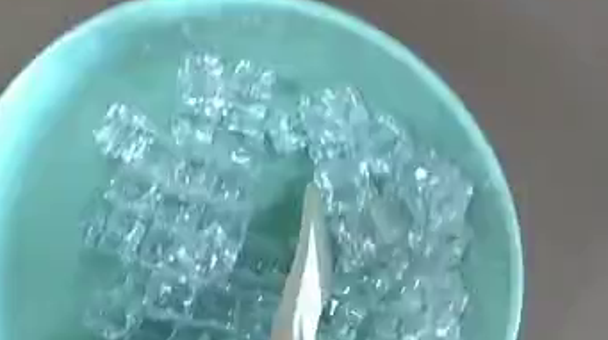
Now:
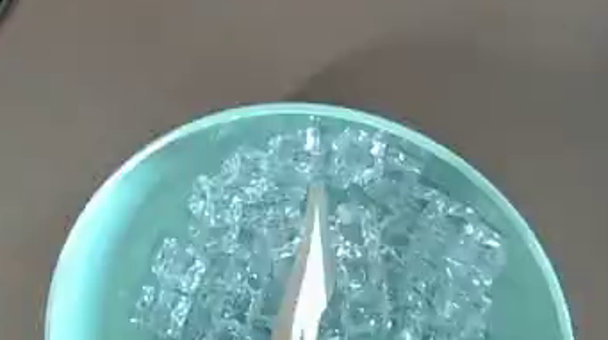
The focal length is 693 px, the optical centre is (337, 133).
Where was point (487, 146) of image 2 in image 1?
[463, 100]
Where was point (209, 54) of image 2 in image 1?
out of view
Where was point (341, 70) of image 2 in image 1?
out of view
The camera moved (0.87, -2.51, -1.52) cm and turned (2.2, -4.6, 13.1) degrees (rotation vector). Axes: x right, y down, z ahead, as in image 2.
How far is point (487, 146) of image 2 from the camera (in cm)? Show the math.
Match in image 1: (463, 100)
Lens distortion: small
Without the rotation = (463, 100) rotated by (-2.2, 4.6, -13.1) degrees = (513, 92)
Shift in y = 92 - 146 = -54 px
Pixels from centre = 92 - 133 = -41 px
Depth = (focal length * move down - pixels from centre * move ahead) / shift = (693 * (-2.51) - (-41) * (-1.52)) / (-54) = (-1739.43 - 62.32) / (-54) = -1801.75 / (-54) = 33.4 cm
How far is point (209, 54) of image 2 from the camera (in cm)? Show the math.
Match in image 1: out of view, so can't triangulate
Depth by eye ≈ 34.2 cm
